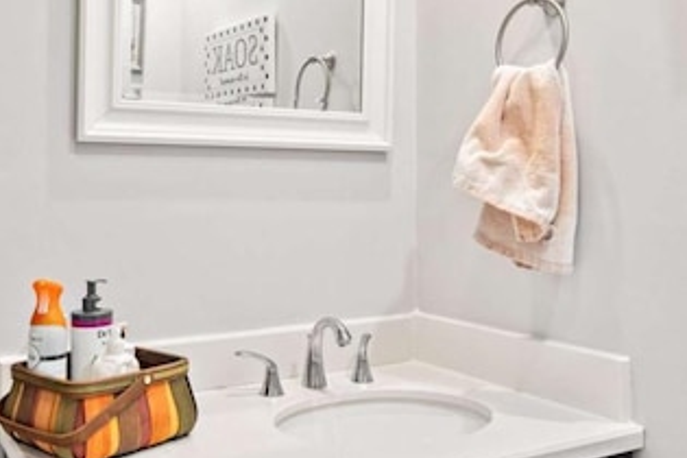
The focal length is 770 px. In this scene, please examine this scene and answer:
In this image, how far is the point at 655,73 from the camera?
136 cm

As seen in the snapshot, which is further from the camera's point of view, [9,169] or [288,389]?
[288,389]

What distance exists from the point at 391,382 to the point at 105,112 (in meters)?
0.82

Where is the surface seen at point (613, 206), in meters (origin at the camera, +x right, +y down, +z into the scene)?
(0.48, -0.04, 1.44)

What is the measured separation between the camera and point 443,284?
1.81 metres

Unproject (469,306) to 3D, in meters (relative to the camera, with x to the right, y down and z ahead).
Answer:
(0.27, 0.17, 1.74)

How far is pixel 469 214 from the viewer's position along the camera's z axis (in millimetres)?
1733

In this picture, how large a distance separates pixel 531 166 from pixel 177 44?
73cm

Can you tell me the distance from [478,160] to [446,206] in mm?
315

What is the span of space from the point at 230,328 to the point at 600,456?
73 centimetres

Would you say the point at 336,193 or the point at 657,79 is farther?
the point at 336,193

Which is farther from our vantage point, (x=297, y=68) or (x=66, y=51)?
(x=297, y=68)

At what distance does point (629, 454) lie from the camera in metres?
1.43

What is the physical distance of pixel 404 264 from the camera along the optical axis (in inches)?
73.2

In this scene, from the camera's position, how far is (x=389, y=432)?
5.04 ft

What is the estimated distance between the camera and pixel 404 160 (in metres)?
1.85

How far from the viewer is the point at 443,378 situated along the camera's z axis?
5.67ft

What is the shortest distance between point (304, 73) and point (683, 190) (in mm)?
788

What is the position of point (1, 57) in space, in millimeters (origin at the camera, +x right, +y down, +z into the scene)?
(-627, -313, 1329)

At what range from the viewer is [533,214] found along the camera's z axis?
1.44 m

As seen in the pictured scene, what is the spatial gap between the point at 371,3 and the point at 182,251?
726 millimetres
